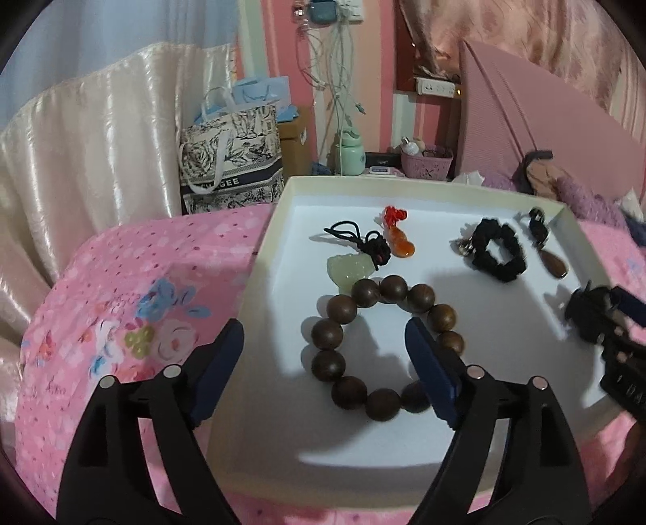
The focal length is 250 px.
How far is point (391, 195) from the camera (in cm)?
22.3
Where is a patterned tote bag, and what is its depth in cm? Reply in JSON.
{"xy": [229, 154], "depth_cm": 49.2}
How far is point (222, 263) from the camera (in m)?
0.193
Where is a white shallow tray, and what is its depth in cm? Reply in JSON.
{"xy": [281, 442], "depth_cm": 10.9}
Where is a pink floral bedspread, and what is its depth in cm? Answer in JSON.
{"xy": [142, 307], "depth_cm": 14.9}
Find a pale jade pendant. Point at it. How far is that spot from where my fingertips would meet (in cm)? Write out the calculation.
Where the fingertips would meet: at (322, 322), depth ≈ 13.1 cm
Pale jade pendant: at (348, 268), depth ≈ 17.7 cm
Ahead = object depth - fingertip depth = 17.7 - 13.1 = 4.6 cm
Right of the fingertips ≈ 1.9 cm
Down from the fingertips ≈ -2.7 cm
Distance = √(ahead² + right² + down²) = √(4.6² + 1.9² + (-2.7)²) = 5.7 cm
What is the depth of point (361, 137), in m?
0.865
